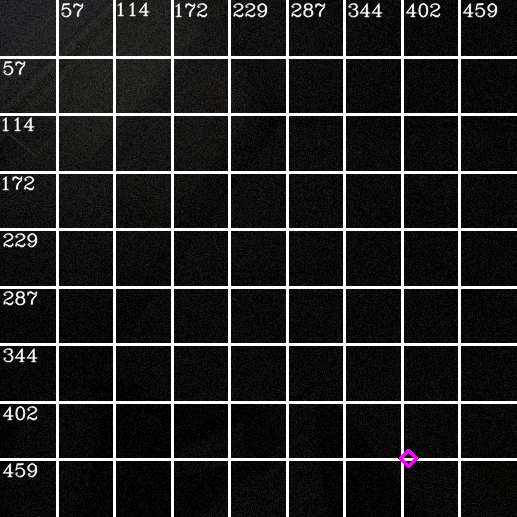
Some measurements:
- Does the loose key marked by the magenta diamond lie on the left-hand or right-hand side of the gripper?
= right
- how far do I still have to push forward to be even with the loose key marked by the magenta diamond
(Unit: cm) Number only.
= 12.1
